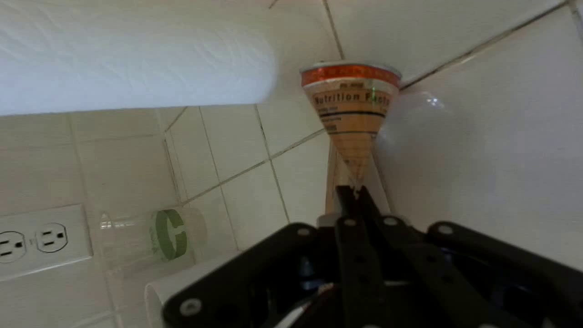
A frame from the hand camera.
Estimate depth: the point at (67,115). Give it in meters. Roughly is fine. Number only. 0.45
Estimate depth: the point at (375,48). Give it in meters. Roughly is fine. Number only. 0.20
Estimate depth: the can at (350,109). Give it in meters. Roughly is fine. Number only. 0.15
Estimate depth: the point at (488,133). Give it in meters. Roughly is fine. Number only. 0.16
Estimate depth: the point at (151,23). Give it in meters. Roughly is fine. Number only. 0.16
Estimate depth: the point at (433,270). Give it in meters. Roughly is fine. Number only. 0.09
